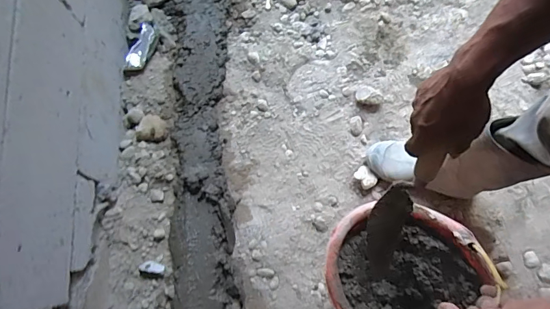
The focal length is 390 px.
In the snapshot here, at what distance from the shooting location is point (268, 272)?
2.971ft

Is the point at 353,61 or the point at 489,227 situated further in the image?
the point at 353,61

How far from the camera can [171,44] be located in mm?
1069

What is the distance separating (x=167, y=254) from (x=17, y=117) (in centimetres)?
46.3

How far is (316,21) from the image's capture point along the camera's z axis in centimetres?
110.6

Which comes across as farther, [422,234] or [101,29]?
[101,29]

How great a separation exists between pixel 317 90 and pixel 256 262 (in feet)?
1.53

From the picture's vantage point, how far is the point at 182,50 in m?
1.03

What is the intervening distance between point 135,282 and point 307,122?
55.8cm

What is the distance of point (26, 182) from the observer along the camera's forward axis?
57.6 cm

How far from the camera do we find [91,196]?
786 millimetres

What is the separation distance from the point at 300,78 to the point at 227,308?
0.60 meters

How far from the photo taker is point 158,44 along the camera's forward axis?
105.9 centimetres

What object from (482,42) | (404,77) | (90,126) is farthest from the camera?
(404,77)

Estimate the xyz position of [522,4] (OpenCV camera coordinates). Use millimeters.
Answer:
(221, -135, 351)

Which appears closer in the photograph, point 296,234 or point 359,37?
point 296,234

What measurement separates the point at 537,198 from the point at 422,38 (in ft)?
1.67

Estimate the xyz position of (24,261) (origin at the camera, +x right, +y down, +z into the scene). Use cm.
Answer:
(-35.4, 15.1, 55.5)

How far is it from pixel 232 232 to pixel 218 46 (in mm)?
485

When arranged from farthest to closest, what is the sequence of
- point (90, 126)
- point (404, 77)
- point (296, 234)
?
point (404, 77), point (296, 234), point (90, 126)

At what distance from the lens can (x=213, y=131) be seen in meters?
0.97

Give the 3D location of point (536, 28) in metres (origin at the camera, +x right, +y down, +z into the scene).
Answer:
(0.240, -0.116, 0.360)

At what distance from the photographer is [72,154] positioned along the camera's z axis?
72.1cm
